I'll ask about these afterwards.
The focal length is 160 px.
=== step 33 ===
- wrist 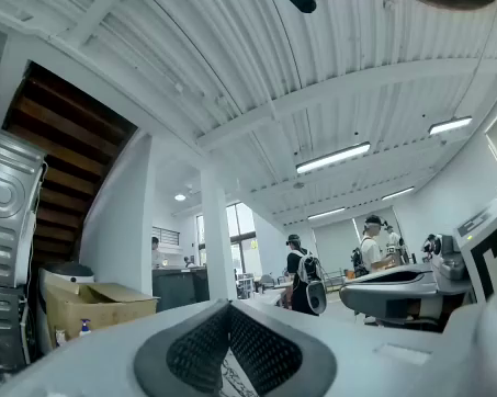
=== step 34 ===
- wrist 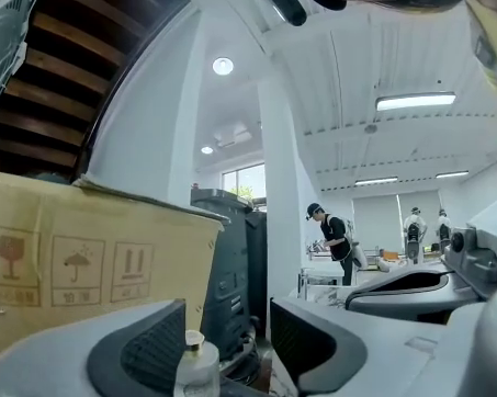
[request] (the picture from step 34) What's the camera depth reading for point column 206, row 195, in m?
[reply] 0.76 meters
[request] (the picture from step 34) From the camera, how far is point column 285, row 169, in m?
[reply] 1.26 meters
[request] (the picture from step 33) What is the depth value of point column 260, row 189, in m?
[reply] 3.65 meters
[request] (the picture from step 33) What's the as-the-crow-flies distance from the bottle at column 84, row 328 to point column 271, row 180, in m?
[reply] 3.36 meters
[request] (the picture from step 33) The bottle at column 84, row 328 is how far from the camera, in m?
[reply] 0.35 meters
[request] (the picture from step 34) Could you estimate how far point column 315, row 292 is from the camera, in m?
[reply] 0.86 meters
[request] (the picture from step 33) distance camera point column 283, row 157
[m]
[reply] 2.77 meters
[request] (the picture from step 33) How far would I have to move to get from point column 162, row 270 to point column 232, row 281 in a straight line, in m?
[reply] 0.82 meters
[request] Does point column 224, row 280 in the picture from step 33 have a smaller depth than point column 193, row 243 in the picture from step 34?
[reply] no
